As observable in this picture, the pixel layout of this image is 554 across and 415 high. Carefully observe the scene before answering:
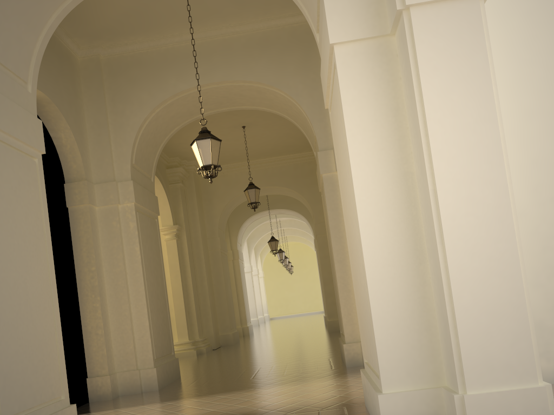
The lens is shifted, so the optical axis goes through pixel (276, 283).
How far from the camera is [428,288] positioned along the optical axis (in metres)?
4.15

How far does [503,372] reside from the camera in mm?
3702

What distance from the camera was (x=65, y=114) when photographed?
8.22m

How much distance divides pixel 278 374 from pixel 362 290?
4.59m

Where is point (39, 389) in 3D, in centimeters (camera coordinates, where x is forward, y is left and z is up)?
(522, 261, -117)

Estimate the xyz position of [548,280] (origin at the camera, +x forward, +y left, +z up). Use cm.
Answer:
(543, -311, 3)

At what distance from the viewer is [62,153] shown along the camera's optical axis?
8.59 m

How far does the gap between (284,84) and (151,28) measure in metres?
2.62

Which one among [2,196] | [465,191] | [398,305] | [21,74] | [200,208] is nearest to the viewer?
[465,191]

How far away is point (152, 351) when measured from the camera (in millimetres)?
8936

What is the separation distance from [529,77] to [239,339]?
15.7m

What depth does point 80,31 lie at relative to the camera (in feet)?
27.8

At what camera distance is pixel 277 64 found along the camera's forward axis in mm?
8899

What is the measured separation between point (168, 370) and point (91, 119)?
201 inches

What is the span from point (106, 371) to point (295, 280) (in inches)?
1408

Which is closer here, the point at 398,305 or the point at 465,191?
the point at 465,191

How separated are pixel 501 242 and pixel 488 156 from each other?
69 centimetres

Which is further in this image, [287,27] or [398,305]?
[287,27]

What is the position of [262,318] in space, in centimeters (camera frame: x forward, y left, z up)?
(3467, 105, -260)

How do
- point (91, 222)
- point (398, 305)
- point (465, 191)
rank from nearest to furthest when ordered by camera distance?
point (465, 191) → point (398, 305) → point (91, 222)

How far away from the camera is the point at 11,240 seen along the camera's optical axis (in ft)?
16.6

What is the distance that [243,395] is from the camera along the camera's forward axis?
23.7ft

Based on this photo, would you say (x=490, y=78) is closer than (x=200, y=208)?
Yes
